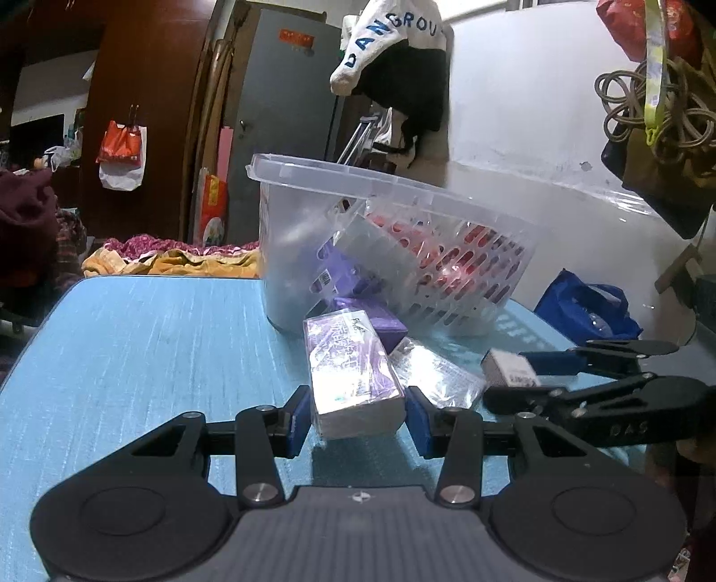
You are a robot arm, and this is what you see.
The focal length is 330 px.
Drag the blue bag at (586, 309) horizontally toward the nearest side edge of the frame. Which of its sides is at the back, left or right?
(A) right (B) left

B

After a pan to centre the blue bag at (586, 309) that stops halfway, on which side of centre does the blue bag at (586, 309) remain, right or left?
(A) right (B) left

A

